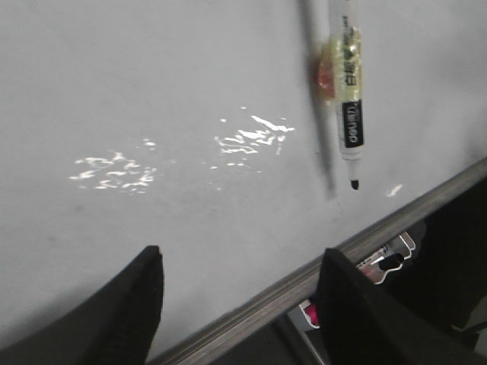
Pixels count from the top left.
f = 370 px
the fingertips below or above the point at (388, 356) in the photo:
above
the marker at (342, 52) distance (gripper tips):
14.8 cm
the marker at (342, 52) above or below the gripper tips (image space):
above
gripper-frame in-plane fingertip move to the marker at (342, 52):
right 5.8 cm and up 5.8 cm
